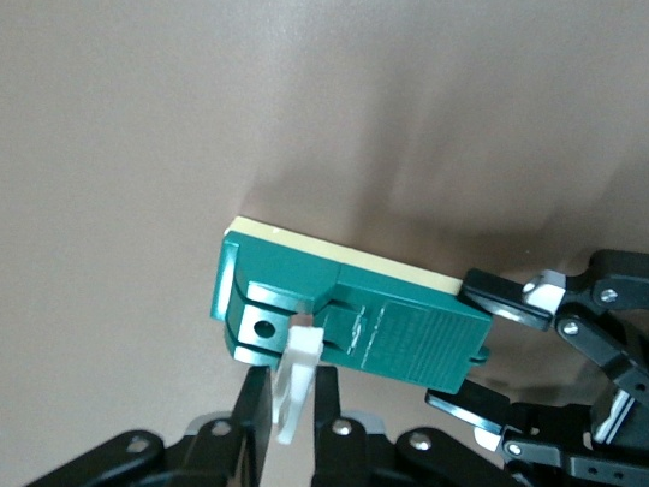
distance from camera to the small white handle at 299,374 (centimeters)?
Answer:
15.6 cm
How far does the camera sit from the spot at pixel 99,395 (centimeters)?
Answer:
26.8 cm
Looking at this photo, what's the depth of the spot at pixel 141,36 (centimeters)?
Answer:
18.9 cm
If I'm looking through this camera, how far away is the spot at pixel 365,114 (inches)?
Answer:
7.5 in
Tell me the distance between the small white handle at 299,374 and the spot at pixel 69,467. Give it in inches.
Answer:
2.8 in
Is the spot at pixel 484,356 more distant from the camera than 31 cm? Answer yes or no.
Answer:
No
